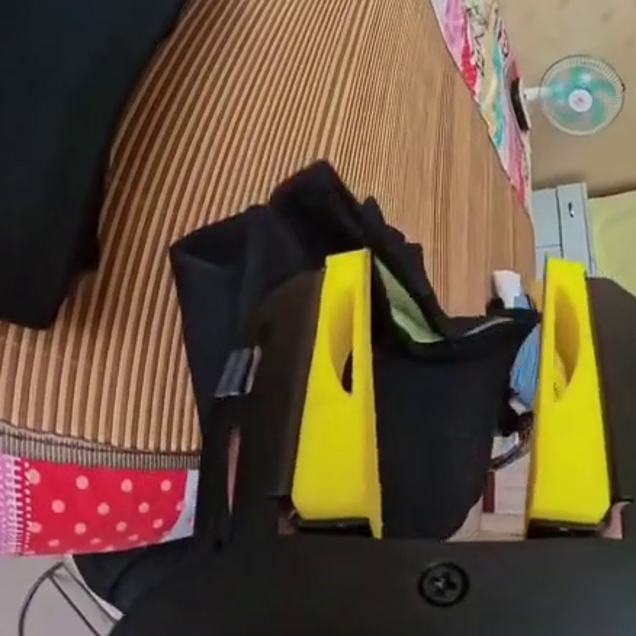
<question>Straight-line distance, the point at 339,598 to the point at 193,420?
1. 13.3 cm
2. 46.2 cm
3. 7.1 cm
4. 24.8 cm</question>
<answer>4.</answer>
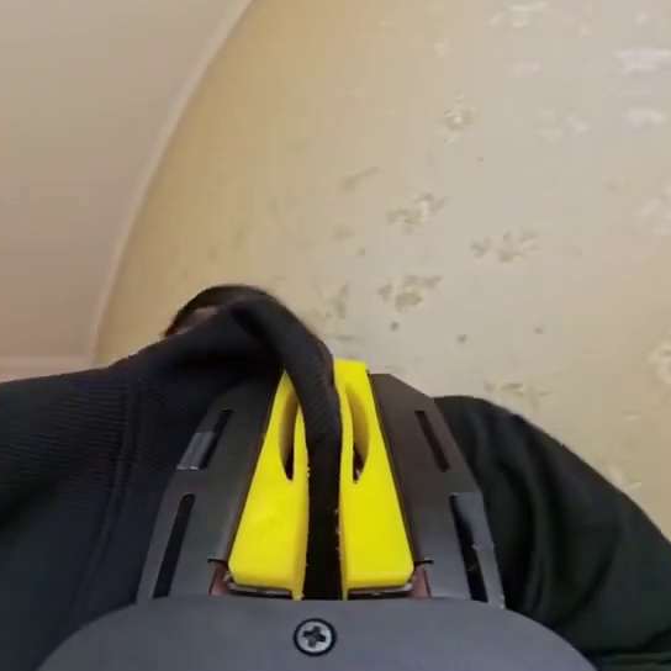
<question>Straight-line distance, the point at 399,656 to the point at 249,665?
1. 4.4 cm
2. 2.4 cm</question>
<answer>2.</answer>
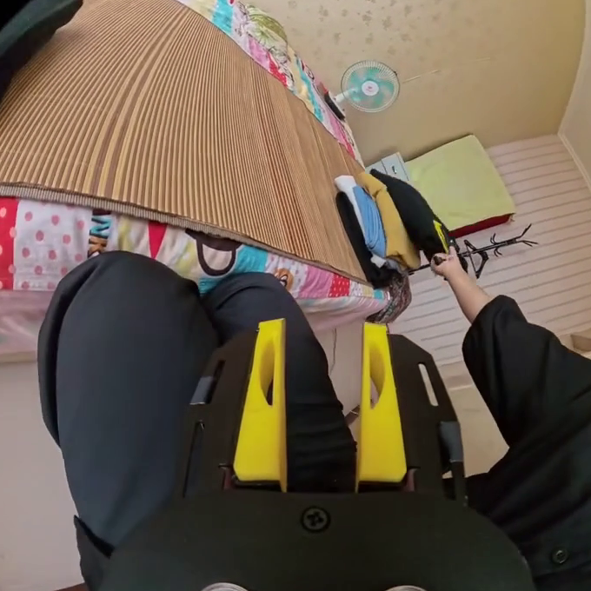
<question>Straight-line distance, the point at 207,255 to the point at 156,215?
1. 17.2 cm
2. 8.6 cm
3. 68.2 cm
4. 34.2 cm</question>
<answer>2.</answer>
